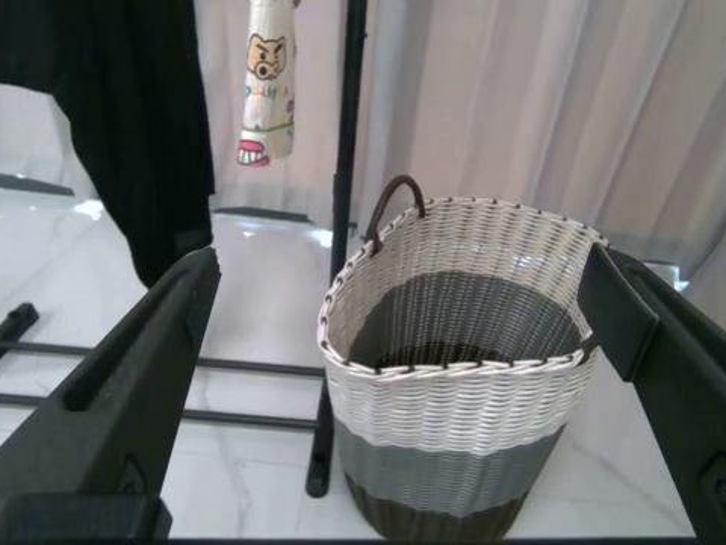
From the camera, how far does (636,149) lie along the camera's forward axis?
1406 mm

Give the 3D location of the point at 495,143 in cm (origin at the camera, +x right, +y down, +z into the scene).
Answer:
(38.8, -37.9, 143.5)

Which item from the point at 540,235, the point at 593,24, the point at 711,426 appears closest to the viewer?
the point at 711,426

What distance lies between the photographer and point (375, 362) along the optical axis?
2.794 ft

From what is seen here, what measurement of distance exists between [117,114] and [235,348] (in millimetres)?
630

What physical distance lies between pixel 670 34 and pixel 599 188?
0.425m

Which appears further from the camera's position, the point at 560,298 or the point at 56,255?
the point at 56,255

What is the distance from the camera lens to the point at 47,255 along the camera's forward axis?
53.52 inches

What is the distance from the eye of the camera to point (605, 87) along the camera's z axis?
1315 millimetres

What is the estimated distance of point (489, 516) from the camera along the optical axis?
681 millimetres

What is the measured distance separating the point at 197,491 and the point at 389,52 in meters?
1.087

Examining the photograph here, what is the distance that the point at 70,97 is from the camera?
56.6 centimetres

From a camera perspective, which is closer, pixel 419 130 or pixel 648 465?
pixel 648 465

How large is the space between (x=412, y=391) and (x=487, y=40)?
3.571 ft

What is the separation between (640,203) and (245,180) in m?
1.246

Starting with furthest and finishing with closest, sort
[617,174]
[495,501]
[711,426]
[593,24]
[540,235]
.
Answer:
[617,174]
[593,24]
[540,235]
[495,501]
[711,426]

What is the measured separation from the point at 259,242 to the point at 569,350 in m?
0.987

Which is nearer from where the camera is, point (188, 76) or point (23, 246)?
point (188, 76)

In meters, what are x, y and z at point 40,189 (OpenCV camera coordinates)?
(-1.075, -0.275, 1.624)

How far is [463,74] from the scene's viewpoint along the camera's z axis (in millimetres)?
1320

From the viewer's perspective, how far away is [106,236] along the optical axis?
1457 millimetres

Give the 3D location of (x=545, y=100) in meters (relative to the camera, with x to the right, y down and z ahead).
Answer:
(0.501, -0.472, 1.341)

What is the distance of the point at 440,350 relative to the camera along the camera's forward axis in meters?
0.953
